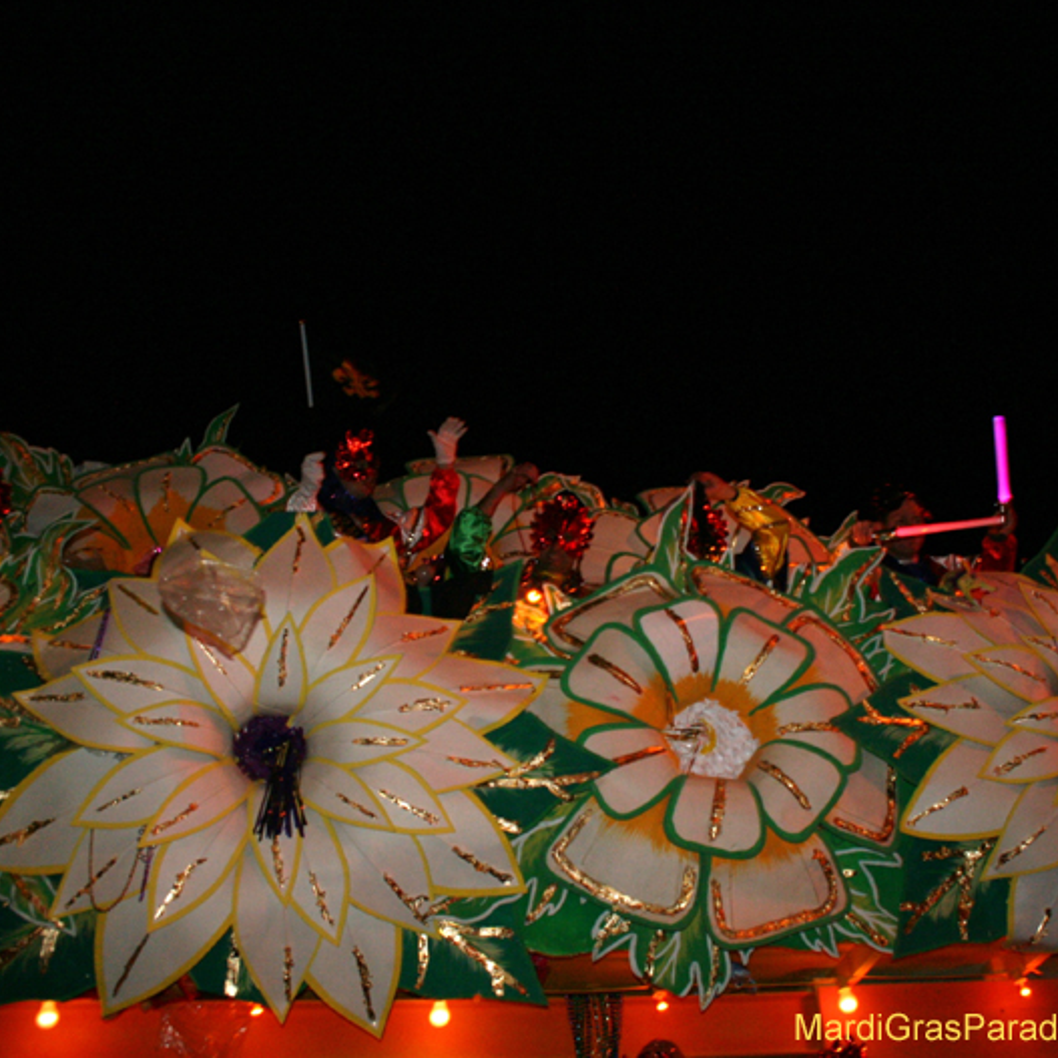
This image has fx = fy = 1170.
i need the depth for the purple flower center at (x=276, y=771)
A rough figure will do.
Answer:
About 351 cm.
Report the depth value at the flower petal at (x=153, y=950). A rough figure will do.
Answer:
Roughly 334 cm.
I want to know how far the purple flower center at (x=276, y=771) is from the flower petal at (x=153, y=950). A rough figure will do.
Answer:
My estimate is 59 cm.
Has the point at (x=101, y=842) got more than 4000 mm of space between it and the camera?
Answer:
No
